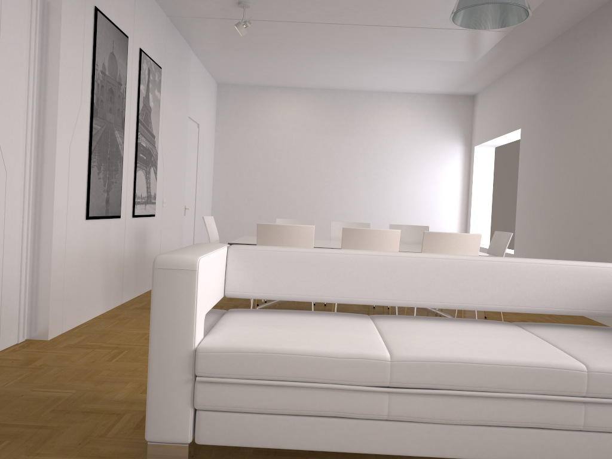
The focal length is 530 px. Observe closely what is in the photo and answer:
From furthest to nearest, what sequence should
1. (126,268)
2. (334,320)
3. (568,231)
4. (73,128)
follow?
(568,231) → (126,268) → (73,128) → (334,320)

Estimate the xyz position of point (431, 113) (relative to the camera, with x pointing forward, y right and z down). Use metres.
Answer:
(10.68, 2.52, -2.12)

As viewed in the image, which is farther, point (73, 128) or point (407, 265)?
point (73, 128)

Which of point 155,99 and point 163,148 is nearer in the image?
point 155,99

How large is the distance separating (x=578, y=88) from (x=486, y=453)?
5.62 m

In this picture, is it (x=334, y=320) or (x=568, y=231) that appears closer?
(x=334, y=320)

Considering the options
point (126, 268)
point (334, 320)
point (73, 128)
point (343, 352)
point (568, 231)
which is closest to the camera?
point (343, 352)

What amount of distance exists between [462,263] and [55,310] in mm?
3017

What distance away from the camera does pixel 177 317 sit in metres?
2.04

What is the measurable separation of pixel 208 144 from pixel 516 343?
8558 millimetres

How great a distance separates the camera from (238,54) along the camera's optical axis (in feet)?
28.0

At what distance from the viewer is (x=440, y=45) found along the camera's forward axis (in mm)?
7068

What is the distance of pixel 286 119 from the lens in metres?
10.7

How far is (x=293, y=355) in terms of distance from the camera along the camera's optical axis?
79.9 inches

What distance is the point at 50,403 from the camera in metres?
2.71

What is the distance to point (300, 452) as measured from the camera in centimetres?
231

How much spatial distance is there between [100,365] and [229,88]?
26.8 ft

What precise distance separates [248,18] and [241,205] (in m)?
4.91

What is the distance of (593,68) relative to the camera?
6.07m

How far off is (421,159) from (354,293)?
333 inches

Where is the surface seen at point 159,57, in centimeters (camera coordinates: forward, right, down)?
(626, -173, -191)

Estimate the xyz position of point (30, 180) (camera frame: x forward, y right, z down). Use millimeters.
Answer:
(3786, -1971, -273)

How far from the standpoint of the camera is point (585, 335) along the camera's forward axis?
2501mm
